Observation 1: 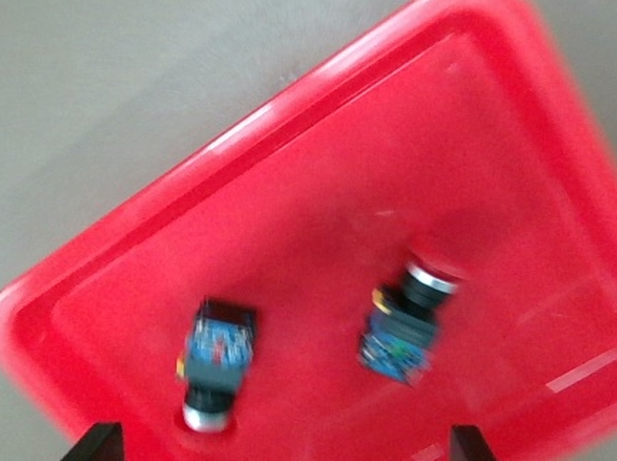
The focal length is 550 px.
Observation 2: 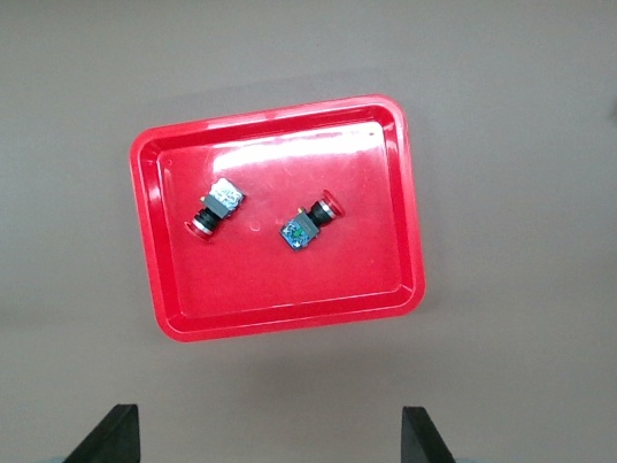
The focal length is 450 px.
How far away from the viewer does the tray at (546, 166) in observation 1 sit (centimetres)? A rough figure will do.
30 cm
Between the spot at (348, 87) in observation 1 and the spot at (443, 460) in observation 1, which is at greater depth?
the spot at (443, 460) in observation 1
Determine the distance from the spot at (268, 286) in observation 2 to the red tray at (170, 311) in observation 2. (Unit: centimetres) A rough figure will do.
13 cm
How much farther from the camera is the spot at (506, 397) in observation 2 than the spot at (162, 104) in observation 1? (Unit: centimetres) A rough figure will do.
27 cm
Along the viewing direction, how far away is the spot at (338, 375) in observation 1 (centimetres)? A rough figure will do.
34 cm
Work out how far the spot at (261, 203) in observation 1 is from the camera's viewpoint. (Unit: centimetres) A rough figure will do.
31 cm
